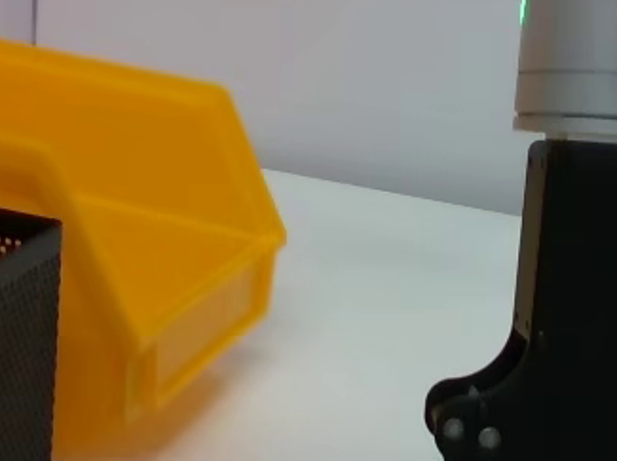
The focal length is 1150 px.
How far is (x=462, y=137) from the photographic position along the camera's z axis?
0.834 meters

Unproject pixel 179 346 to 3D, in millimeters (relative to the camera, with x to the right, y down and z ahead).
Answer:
(-47, 43, 426)

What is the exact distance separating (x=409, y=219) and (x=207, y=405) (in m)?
0.309

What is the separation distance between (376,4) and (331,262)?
238 millimetres

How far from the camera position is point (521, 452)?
0.922ft

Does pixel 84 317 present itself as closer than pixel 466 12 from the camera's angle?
Yes

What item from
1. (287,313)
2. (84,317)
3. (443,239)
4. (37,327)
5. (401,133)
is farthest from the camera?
(401,133)

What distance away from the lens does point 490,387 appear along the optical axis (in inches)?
11.30

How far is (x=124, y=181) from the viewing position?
519 mm

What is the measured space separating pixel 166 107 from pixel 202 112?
0.055 feet

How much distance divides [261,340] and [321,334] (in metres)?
0.032

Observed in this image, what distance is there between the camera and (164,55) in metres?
0.857

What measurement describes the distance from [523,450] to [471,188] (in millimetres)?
573

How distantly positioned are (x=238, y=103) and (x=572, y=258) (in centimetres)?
60.7

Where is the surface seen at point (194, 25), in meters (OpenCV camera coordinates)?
(-0.080, -0.146, 0.847)

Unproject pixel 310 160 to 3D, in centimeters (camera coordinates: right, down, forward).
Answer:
(0.2, -5.2, 86.1)

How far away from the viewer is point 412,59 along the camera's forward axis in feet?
2.707

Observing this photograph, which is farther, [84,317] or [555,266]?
[84,317]

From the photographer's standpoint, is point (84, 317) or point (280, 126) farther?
point (280, 126)

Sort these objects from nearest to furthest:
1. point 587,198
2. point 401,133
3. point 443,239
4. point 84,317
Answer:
point 587,198
point 84,317
point 443,239
point 401,133

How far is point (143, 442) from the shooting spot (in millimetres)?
446

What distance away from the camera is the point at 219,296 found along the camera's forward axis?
0.454m

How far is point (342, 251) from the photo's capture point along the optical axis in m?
0.687
